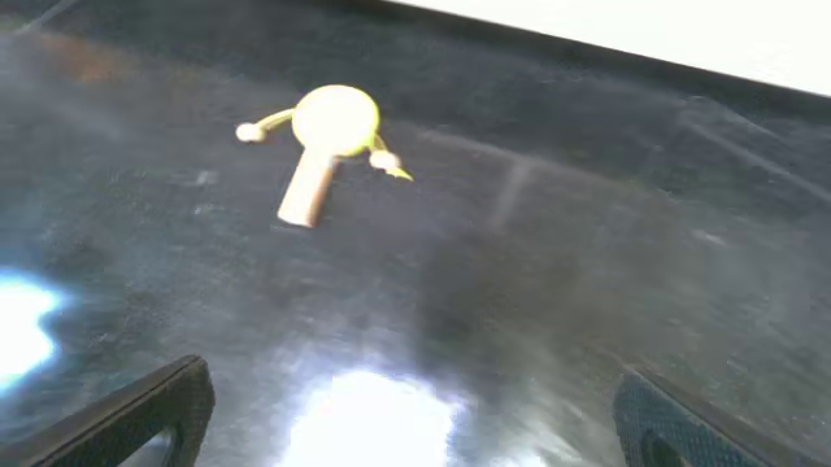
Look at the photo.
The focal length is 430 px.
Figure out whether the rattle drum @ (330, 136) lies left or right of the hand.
left
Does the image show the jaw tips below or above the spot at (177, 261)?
below
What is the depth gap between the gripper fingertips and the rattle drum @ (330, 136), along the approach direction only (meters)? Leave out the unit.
0.198
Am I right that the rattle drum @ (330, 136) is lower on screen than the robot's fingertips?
no
